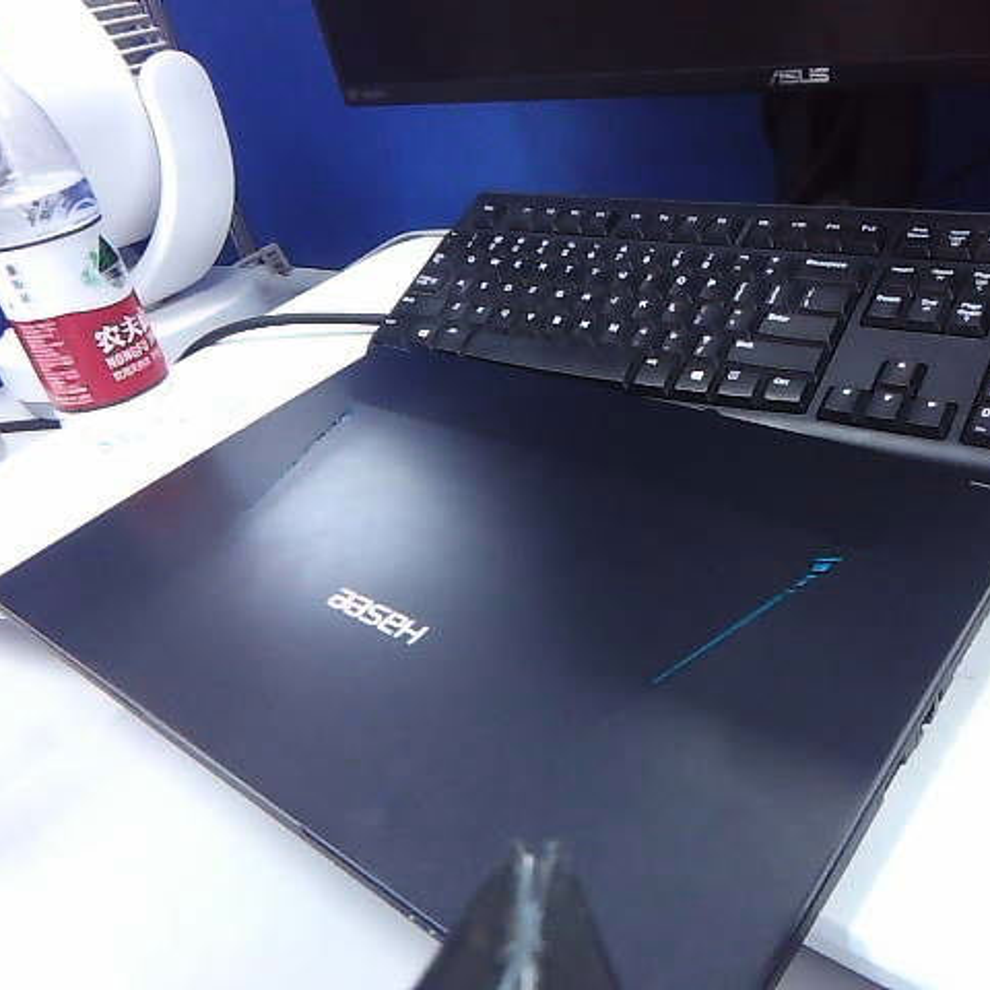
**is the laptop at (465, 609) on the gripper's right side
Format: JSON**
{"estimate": false}

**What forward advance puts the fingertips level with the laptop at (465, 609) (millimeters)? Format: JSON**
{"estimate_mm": 201}

